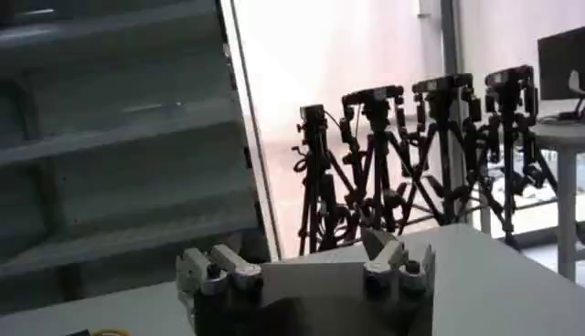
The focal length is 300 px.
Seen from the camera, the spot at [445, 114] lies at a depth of 4.0 ft.
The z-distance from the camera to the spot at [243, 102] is 4.6 ft.
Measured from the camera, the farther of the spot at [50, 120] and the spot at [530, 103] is the spot at [50, 120].
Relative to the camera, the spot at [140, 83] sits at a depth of 4.3 ft.
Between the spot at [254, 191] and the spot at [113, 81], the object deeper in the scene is the spot at [113, 81].
